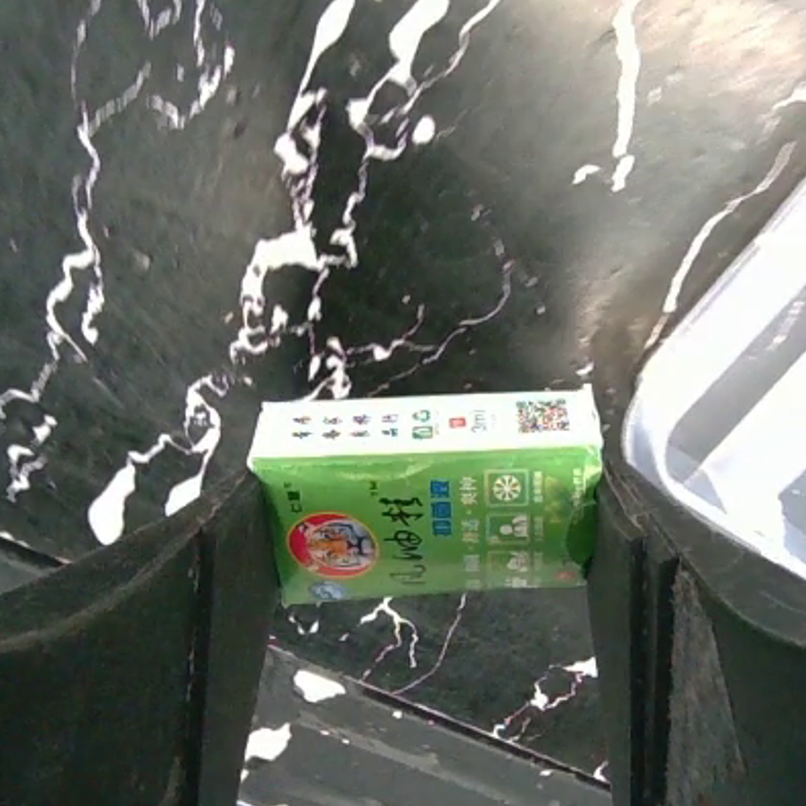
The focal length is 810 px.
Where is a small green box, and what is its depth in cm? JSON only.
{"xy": [423, 492], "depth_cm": 13.4}
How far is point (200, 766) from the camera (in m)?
0.093
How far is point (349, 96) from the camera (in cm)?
16.3
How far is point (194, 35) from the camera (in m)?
0.157
